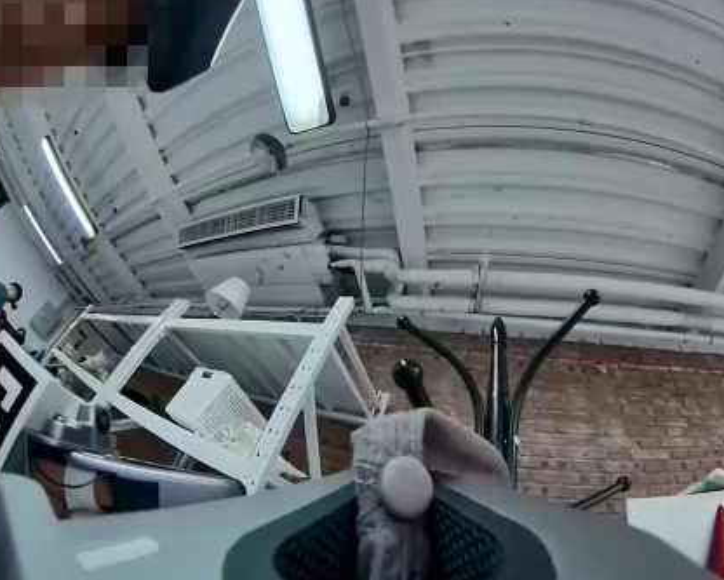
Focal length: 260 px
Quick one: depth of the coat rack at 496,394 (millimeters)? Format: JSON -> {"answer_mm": 301}
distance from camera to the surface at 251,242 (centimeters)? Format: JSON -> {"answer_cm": 175.7}
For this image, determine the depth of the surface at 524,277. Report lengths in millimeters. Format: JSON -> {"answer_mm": 1106}
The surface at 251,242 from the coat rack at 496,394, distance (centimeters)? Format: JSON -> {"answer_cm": 178.2}
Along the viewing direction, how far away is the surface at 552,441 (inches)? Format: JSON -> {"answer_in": 32.4}
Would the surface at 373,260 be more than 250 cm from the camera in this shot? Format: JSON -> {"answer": false}
